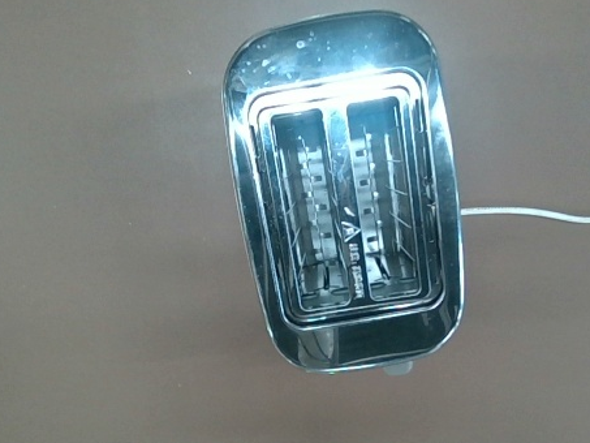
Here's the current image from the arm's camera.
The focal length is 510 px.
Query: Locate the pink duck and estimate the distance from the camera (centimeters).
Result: I don't see a pink duck.
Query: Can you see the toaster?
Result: Yes
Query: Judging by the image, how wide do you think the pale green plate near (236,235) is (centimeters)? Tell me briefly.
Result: I can't answer that: there isn't a pale green plate in the photo.
